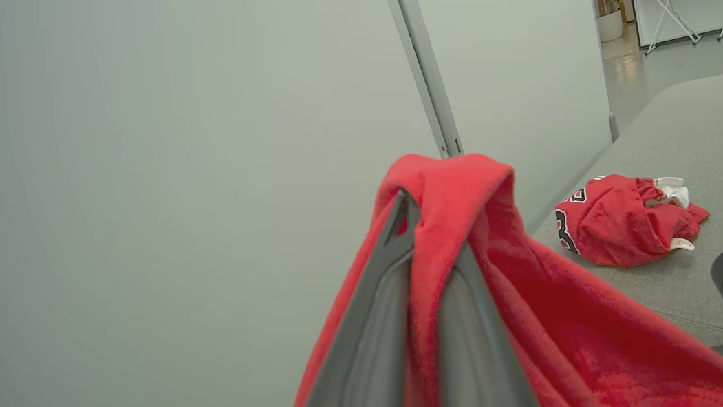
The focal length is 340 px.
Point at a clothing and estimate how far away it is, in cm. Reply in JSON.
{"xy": [629, 219], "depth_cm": 43.0}
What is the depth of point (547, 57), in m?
1.086
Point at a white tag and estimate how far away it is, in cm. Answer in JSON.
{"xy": [677, 243], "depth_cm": 41.8}
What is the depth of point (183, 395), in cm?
46.4
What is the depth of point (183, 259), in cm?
46.5
